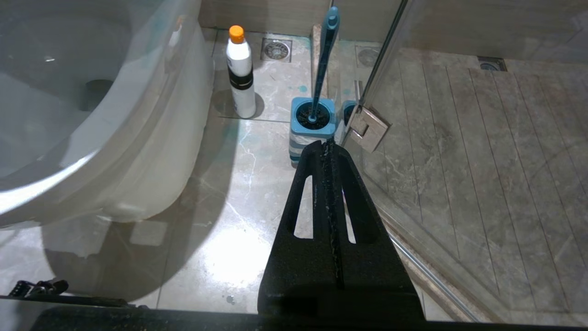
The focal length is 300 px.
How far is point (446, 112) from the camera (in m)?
0.365
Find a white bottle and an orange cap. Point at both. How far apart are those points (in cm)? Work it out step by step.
White bottle: at (240, 62), depth ≈ 62.3 cm
Orange cap: at (235, 31), depth ≈ 59.8 cm
Gap across the image ≈ 5.5 cm
Depth gap = 62.3 − 59.8 = 2.5 cm
Straight-line distance = √(gap across the image² + depth gap²) = √(5.5² + 2.5²) = 6.0 cm
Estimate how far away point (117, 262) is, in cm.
62.0
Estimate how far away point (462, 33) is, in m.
0.297
